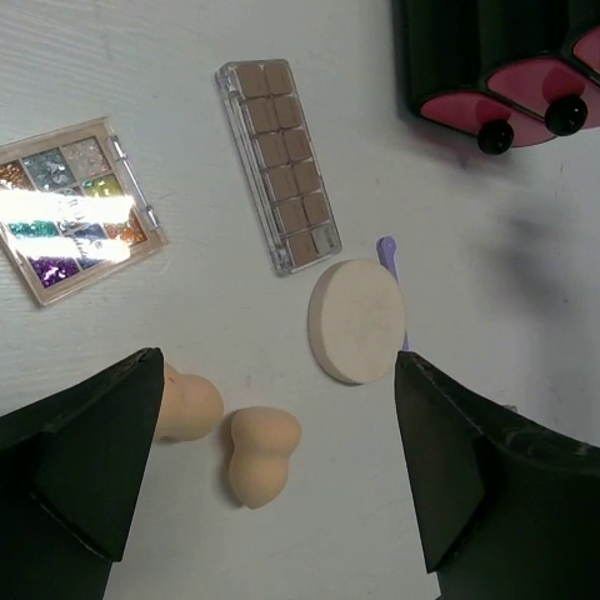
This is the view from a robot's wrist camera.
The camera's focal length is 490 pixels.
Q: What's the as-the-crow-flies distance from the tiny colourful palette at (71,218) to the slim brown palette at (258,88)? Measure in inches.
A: About 5.4 in
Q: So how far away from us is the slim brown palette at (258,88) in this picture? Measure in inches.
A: About 11.6 in
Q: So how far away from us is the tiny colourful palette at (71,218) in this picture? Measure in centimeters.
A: About 23.4 cm
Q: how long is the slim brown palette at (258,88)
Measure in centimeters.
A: About 12.8 cm
